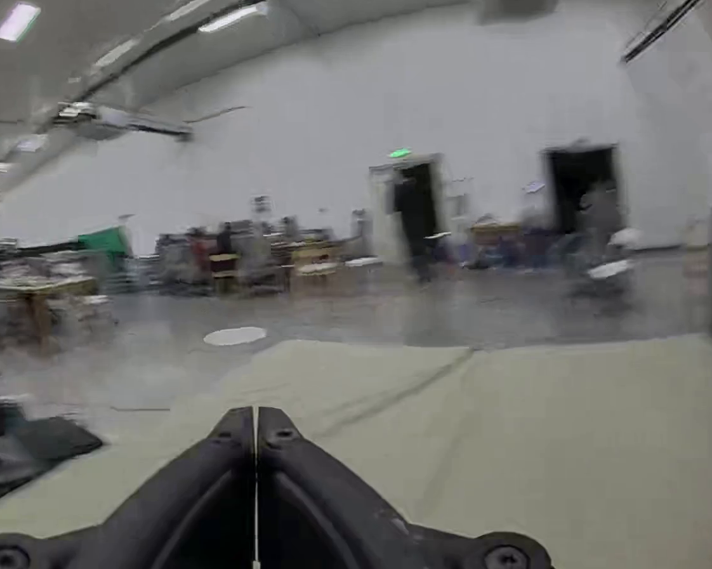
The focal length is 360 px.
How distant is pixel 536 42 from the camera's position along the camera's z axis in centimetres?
545.8

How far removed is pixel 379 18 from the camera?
639.3 centimetres

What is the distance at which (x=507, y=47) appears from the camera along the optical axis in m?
5.744

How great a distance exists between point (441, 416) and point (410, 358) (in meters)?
0.443

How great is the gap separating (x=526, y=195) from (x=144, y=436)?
23.050 feet

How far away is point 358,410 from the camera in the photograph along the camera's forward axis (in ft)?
3.314

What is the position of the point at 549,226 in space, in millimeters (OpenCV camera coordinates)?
(3668, -972, 6213)

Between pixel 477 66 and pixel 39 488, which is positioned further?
pixel 477 66

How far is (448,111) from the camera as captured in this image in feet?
21.691

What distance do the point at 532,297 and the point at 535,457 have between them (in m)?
4.172

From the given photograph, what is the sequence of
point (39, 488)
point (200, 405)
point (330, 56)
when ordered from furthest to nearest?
point (330, 56) > point (200, 405) > point (39, 488)

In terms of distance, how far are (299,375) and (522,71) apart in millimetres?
7132

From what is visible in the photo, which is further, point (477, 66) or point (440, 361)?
point (477, 66)

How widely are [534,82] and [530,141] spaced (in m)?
1.155

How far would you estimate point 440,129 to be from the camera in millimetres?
6787

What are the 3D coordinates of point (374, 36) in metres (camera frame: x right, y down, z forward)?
(0.724, -5.411, 6.817)

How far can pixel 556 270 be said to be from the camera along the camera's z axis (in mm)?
5999

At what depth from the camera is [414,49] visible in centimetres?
655.8

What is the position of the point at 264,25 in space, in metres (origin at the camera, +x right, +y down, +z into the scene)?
(-1.592, -5.337, 5.984)

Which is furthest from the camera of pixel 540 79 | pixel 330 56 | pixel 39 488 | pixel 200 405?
pixel 330 56

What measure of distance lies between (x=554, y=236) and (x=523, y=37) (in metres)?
3.772

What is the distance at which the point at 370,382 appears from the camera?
1.190 metres
